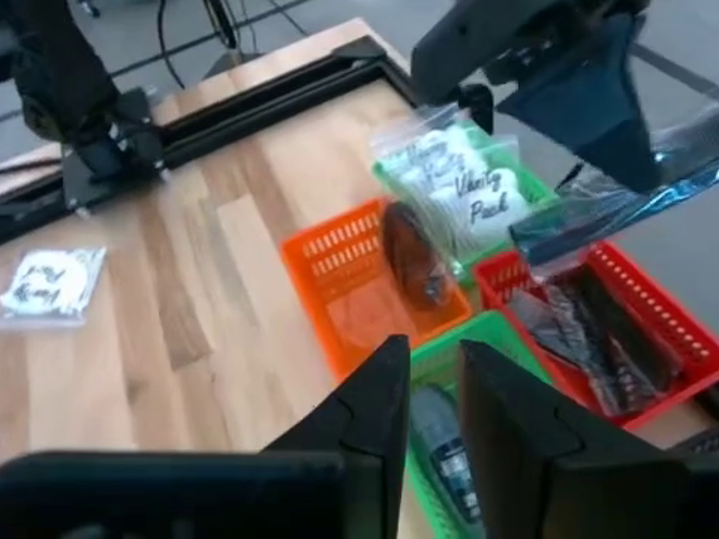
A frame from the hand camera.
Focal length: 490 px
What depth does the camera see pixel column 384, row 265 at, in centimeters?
Close to 45.6 centimeters.
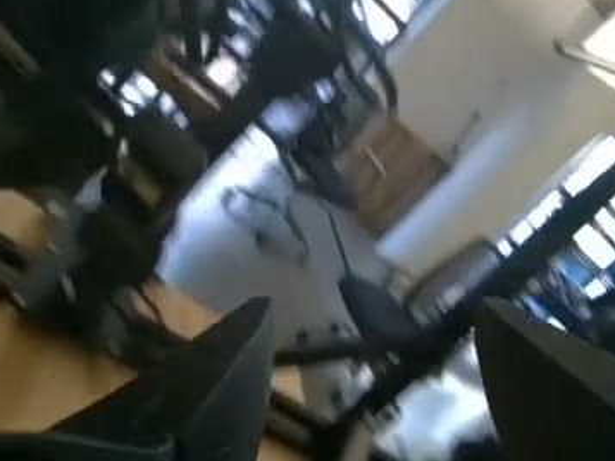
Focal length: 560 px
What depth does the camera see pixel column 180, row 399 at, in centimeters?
Close to 6.5 centimeters.
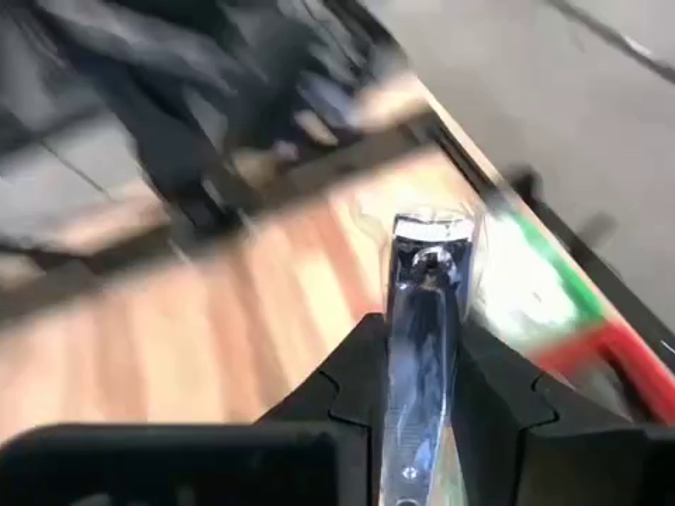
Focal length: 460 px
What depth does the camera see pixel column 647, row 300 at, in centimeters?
Close to 129.7 centimeters.
